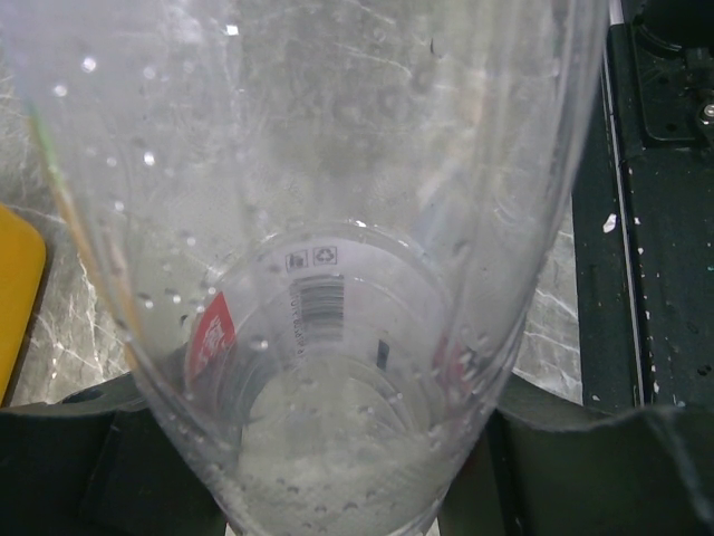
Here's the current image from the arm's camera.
Camera-to-point at column 649, row 134 range (m)?
0.291

Given the point at column 97, row 374 and the point at column 182, row 444, return the one closer to the camera.
point at column 182, row 444

How far from the camera would you say the point at column 28, row 218 is (m)?
0.394

Find the distance between the point at column 616, row 47 and the camera. [m]
0.326

What's the z-distance of the point at column 150, row 469 from the camera (m)?
0.072

For this image, determine the depth of the point at column 576, row 257. [m]
0.279

Calculate the distance from the point at column 576, row 257 to the point at column 97, row 374. [m]
0.342

Distance from the point at column 150, row 469 to the point at column 182, row 444 (m)?
0.009

